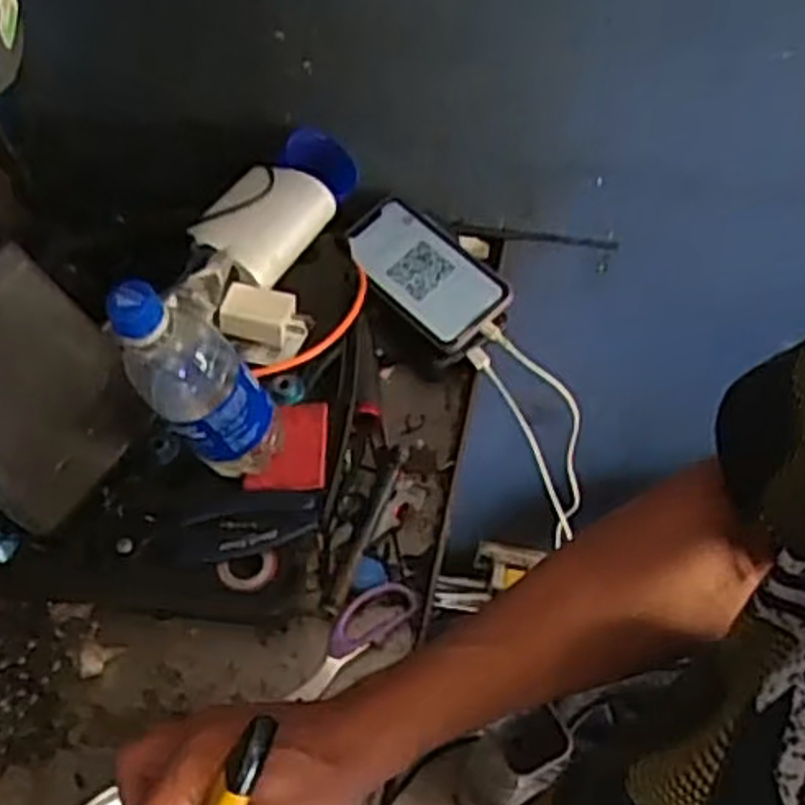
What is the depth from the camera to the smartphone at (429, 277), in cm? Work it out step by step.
Opposite edges: (365, 215), (483, 328)
True size across the line of sight ≈ 13.8 cm
Size in the image = √((483 − 365)² + (328 − 215)²) = 163 px
Focal length ≈ 940 px
Depth = focal length × true size / size in the image = 940 × 13.8 / 163 = 79.6 cm
